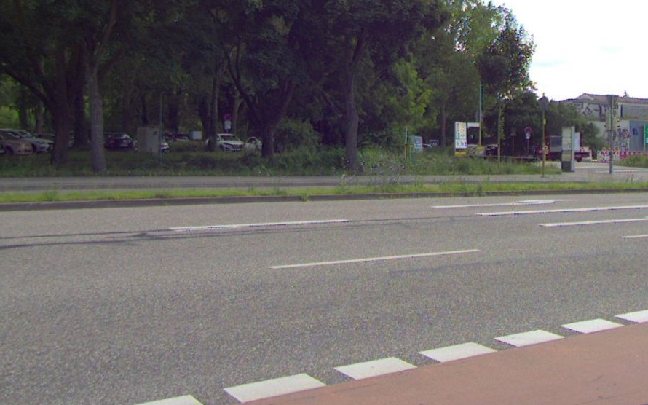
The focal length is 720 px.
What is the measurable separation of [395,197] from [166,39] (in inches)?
515

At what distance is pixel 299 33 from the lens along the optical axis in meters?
28.9

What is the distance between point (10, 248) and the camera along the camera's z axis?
815 centimetres

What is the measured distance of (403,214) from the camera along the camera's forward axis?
1206 centimetres

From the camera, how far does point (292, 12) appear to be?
85.9 ft

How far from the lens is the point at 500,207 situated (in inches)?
529

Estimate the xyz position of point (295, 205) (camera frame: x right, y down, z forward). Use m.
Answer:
(-0.50, 0.03, 12.90)

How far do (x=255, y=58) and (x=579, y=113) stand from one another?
5659cm

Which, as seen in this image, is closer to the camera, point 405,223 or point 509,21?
point 405,223

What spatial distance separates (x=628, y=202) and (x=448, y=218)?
5798 mm

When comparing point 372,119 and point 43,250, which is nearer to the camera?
point 43,250

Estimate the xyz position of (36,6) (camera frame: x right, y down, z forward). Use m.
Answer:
(-8.58, -5.59, 20.94)

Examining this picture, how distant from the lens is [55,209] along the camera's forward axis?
38.1 ft

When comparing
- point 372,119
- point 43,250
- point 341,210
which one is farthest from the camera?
point 372,119

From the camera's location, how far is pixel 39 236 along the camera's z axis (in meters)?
8.91

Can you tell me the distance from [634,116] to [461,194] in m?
66.4

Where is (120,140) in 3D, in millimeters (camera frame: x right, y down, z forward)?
(-13435, -3977, 47133)

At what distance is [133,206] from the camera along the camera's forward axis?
483 inches

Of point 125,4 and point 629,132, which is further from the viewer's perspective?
point 629,132

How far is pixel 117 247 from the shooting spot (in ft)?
27.4

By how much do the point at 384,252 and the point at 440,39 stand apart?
6487 cm

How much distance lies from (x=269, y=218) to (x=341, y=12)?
16.2 metres

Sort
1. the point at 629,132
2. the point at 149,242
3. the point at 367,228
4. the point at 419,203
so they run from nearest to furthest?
the point at 149,242 → the point at 367,228 → the point at 419,203 → the point at 629,132
